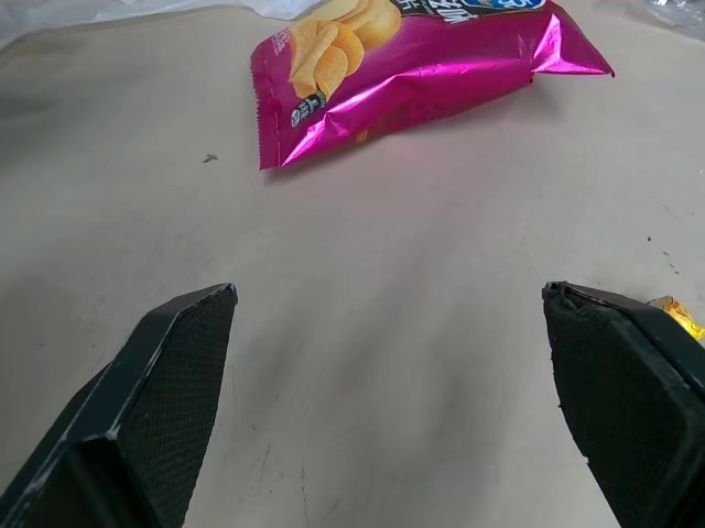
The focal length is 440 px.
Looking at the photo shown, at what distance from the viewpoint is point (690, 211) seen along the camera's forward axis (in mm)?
206

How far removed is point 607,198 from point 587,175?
16 mm

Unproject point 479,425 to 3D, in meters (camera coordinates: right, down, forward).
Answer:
(0.047, 0.057, 0.152)

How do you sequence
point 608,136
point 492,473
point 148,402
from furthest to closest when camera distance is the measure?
point 608,136
point 492,473
point 148,402

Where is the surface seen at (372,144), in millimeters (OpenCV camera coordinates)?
(15, -66, 239)

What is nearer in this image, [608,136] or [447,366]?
[447,366]

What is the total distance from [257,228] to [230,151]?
2.35 inches

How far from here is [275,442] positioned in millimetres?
152

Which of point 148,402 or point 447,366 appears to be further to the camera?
point 447,366

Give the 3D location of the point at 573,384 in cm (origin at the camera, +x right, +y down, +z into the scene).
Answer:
(4.4, 2.4, 8.4)

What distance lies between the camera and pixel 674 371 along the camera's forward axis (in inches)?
2.41

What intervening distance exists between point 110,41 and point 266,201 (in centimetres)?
20.5

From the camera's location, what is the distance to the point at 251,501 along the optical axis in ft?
0.466

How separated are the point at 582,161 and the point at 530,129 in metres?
0.033

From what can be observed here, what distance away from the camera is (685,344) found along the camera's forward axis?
0.211 ft

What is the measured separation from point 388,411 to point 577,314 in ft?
0.295

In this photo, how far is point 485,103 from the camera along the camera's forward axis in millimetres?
253

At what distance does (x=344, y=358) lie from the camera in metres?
0.169

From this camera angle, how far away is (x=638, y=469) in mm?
65

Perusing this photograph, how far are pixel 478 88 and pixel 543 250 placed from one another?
9.8 centimetres

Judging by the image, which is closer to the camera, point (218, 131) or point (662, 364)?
point (662, 364)

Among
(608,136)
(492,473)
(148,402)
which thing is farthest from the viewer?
(608,136)

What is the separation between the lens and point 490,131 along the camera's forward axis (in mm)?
240
